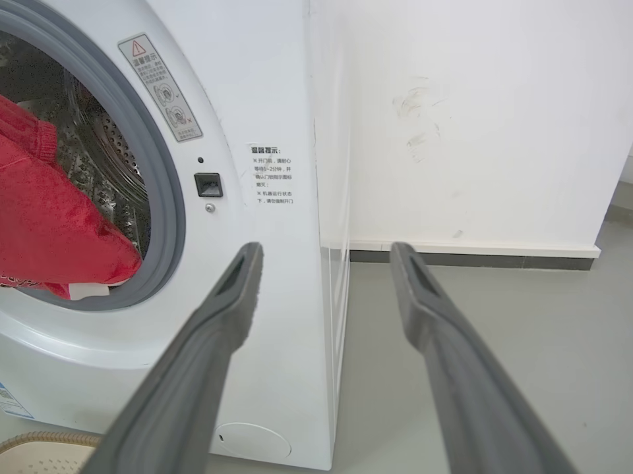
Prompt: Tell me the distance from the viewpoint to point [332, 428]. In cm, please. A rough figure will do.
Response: I'd say 48 cm.

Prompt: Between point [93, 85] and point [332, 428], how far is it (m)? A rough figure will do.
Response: They're about 0.50 m apart.

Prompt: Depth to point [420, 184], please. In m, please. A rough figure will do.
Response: Somewhere near 0.87 m.

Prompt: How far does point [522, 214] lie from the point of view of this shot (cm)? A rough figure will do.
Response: It's about 86 cm away.

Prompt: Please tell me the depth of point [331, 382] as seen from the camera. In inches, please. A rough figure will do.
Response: Point [331, 382] sits about 17 in away.

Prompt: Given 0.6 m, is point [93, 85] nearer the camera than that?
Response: yes

